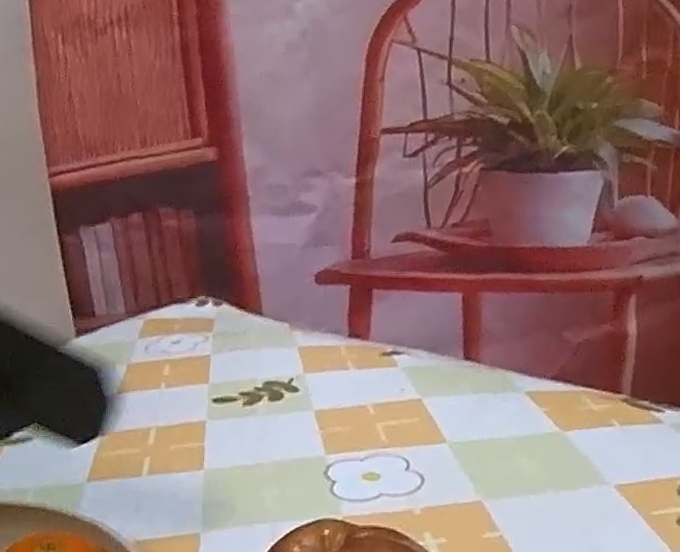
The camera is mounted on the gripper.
[INFO] the checked tablecloth near 633,532 depth from viewpoint: 25.6 centimeters
[INFO] the spot at pixel 486,432 depth from viewpoint: 35.0 centimeters
[INFO] the spot at pixel 118,342 depth from viewpoint: 54.3 centimeters
[INFO] the spot at pixel 512,125 depth from viewpoint: 82.0 centimeters
